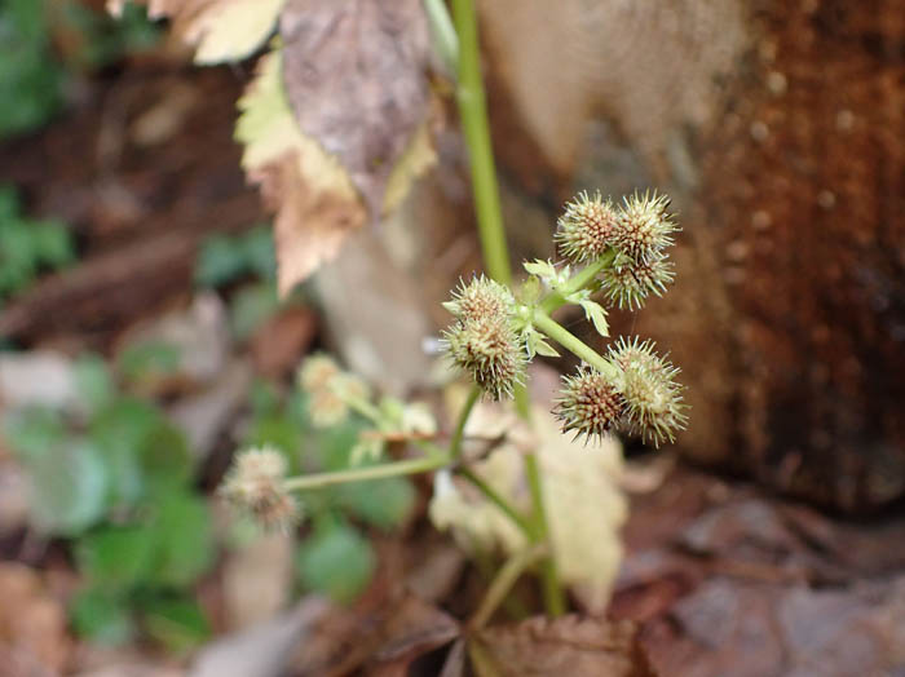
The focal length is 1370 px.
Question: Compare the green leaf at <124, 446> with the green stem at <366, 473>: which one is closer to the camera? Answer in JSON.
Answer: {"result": "green stem"}

